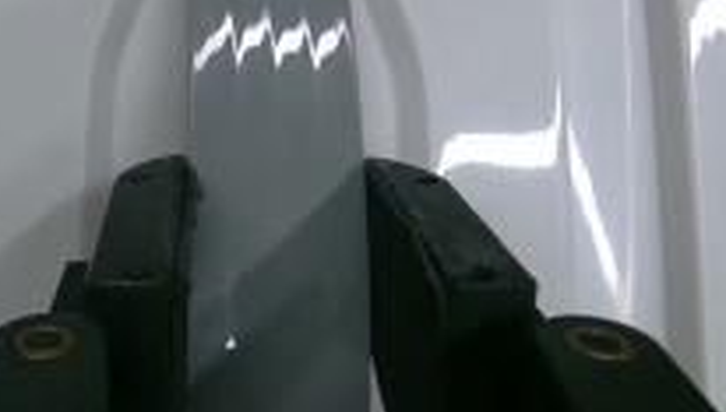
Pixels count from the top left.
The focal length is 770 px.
- sensor-to-flat grey handle strip at column 276, row 117 distance: 9.7 cm
- Euclidean the flat grey handle strip at column 276, row 117–the surface at column 414, row 269: 2.9 cm
- 3D distance between the surface at column 586, row 367 and the surface at column 311, row 121: 4.7 cm
